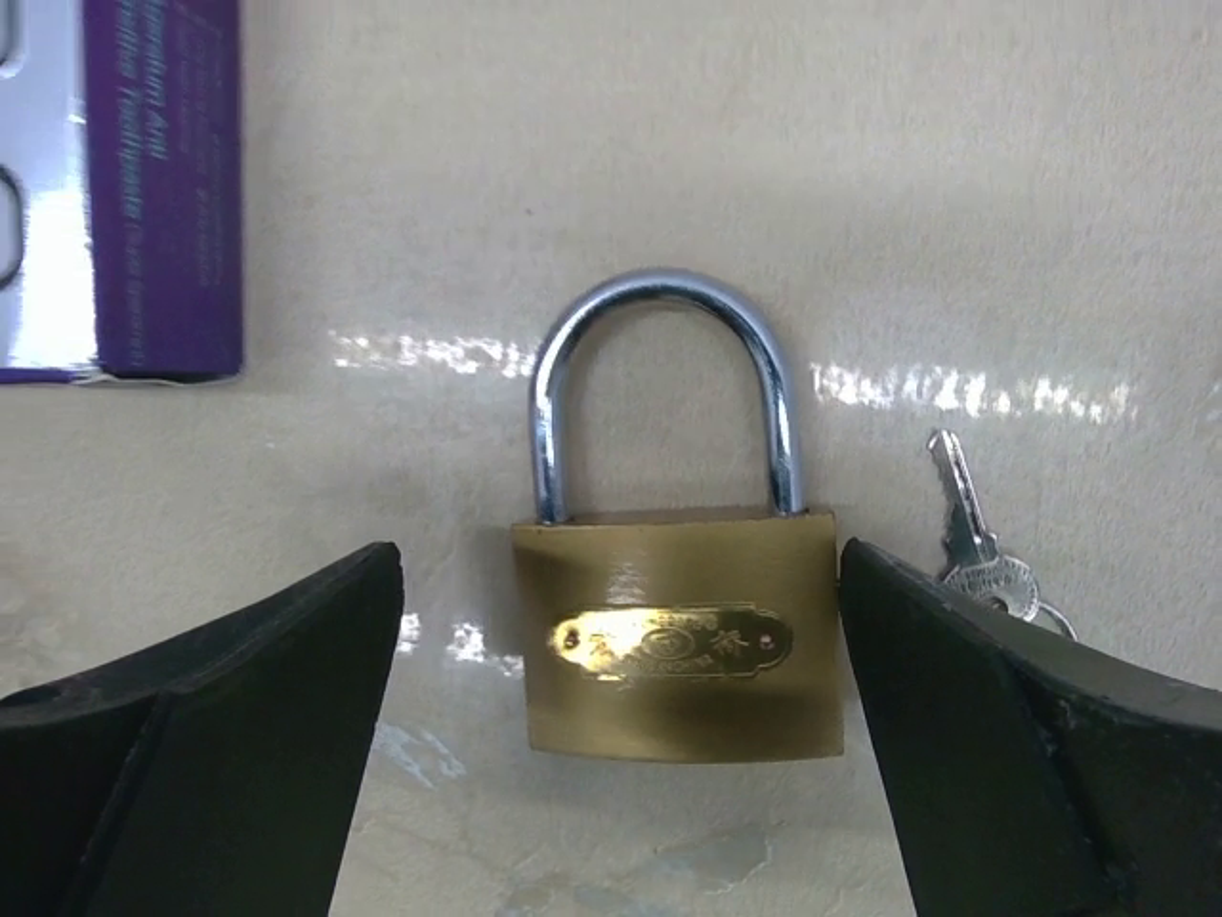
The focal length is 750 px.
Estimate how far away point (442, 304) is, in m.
0.167
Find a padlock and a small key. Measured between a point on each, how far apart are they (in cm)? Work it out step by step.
Padlock: pixel (680, 631), depth ≈ 15.0 cm
Small key: pixel (995, 577), depth ≈ 15.6 cm
Difference in the image plane ≈ 6.7 cm
Depth difference = 15.6 - 15.0 = 0.6 cm
Total distance = √(difference in the image plane² + depth difference²) = √(6.7² + 0.6²) = 6.7 cm
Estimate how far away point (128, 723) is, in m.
0.067
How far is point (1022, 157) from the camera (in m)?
0.148
